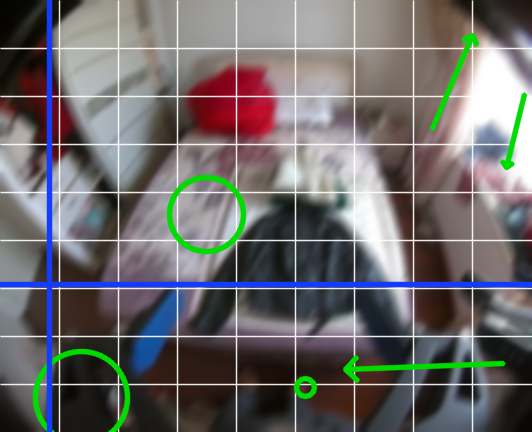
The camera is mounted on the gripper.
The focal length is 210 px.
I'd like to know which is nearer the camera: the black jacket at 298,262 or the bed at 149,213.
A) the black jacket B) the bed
A)
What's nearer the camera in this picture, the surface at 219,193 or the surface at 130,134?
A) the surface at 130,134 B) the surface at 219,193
B)
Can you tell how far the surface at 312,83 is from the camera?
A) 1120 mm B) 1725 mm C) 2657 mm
B)
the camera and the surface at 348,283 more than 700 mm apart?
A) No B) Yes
B)
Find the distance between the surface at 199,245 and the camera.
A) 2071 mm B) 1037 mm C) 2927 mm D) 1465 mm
B)
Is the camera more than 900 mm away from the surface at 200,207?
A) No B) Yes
B)
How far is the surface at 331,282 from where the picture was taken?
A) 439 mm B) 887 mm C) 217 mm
B)
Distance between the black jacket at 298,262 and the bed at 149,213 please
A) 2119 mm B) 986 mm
B)
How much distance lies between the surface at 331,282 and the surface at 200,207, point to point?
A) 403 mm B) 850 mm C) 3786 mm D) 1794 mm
B)
